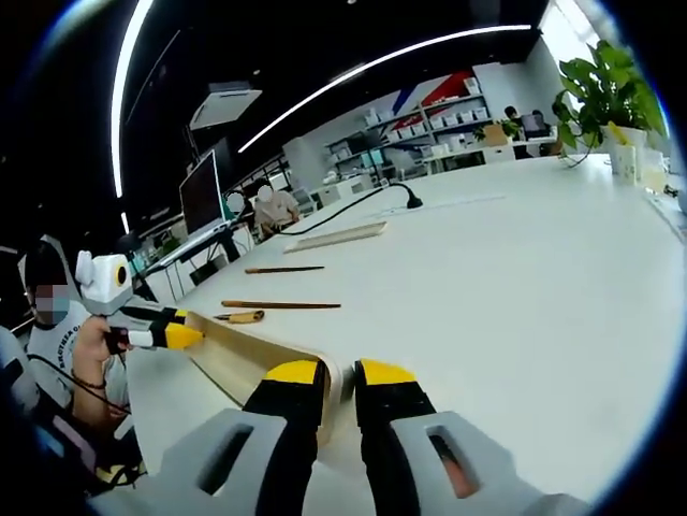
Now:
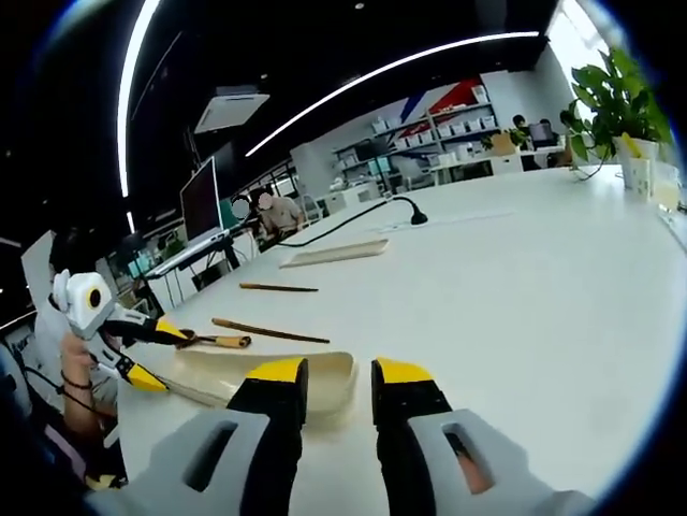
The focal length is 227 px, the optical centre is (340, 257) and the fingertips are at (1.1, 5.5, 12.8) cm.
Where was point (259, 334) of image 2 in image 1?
[272, 308]
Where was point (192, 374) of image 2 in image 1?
[209, 350]
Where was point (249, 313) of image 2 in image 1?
[259, 293]
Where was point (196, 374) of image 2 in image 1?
[213, 349]
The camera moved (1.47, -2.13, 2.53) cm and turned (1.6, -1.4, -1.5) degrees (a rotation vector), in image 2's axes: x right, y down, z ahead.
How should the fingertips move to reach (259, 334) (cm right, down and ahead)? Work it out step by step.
In image 1: (272, 308)
Lens distortion: too large to triangulate
Depth ≈ 24.3 cm
Right of the camera ≈ -9.5 cm
Down from the camera ≈ 9.0 cm
From the fingertips = (right, down, depth) - fingertips = (-9.5, 9.0, 24.3) - (1.1, 5.5, 12.8) = (-10.6, 3.5, 11.5) cm
Between the fingers? no
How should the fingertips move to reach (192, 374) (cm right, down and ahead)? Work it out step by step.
In image 1: (209, 350)
Lens distortion: too large to triangulate
Depth ≈ 18.8 cm
Right of the camera ≈ -16.5 cm
Down from the camera ≈ 13.1 cm
From the fingertips = (right, down, depth) - fingertips = (-16.5, 13.1, 18.8) - (1.1, 5.5, 12.8) = (-17.6, 7.6, 6.0) cm
Between the fingers? no
